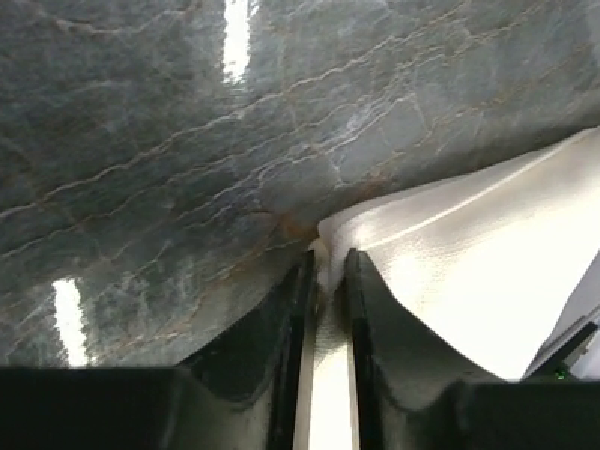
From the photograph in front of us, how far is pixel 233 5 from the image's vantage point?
98 mm

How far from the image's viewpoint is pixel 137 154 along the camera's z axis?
10.5 centimetres

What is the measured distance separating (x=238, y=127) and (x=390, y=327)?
0.161ft

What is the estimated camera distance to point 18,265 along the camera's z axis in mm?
103

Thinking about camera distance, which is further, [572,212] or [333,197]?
[572,212]

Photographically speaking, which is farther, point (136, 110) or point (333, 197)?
point (333, 197)

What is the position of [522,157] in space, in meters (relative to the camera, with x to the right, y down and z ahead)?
(0.084, -0.025, 0.216)

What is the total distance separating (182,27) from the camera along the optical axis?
0.311ft

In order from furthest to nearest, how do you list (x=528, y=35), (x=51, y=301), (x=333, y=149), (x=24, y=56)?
(x=528, y=35) > (x=333, y=149) > (x=51, y=301) > (x=24, y=56)

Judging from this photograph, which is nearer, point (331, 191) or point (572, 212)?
point (331, 191)

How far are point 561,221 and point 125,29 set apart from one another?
0.216 meters

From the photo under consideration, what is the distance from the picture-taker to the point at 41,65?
0.084 m

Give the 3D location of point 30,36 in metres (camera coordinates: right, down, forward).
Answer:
(-0.037, -0.026, 0.081)

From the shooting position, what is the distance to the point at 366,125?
0.471 feet

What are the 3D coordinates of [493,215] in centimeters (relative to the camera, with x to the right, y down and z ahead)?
(6.9, -0.3, 20.7)

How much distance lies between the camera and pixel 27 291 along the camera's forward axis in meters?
0.108

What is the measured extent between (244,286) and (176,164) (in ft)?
0.160

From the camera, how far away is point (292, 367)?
88mm

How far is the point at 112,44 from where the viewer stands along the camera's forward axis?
89 millimetres

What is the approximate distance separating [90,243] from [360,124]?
0.221 ft

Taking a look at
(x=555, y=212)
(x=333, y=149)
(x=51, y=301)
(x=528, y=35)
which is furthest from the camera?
(x=555, y=212)

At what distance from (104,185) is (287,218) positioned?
52 millimetres

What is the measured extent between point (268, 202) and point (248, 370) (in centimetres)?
6.3
